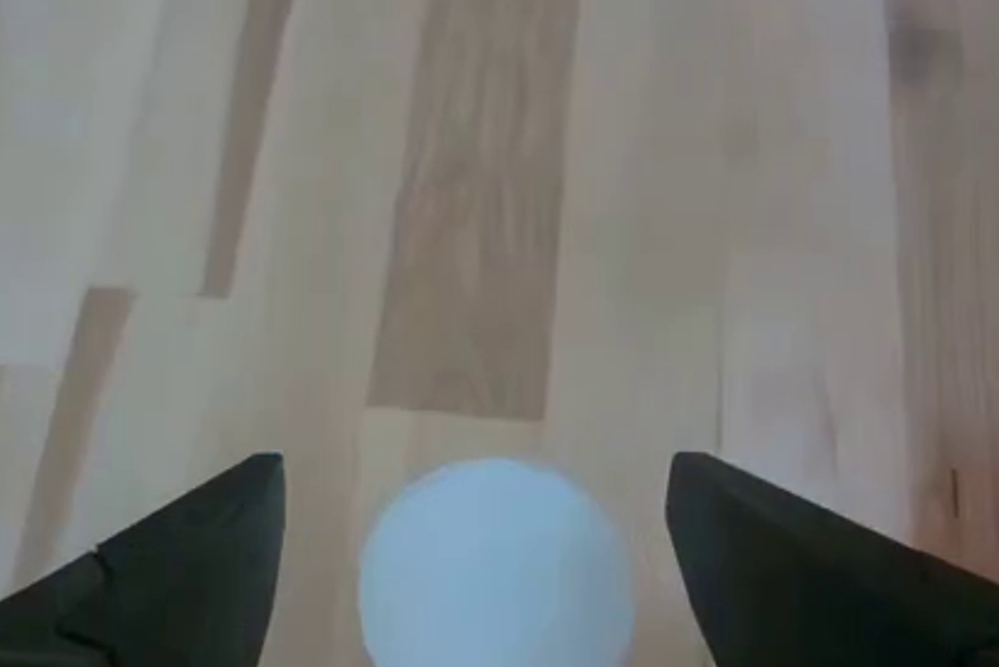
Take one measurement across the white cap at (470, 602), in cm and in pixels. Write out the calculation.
Physical size ≈ 4.4 cm
Endpoints: (360, 602), (633, 602)
Apparent size = 633 − 360 = 273 px
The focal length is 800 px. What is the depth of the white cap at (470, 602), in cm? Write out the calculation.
Depth = focal length × physical size ÷ apparent size = 800 × 4.4 ÷ 273 = 12.9 cm
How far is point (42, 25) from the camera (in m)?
0.264
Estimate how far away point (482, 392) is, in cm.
20.8
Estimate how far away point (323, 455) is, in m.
0.208
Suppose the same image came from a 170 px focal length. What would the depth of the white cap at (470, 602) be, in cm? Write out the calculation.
Depth = focal length × physical size ÷ apparent size = 170 × 4.4 ÷ 273 = 2.7 cm
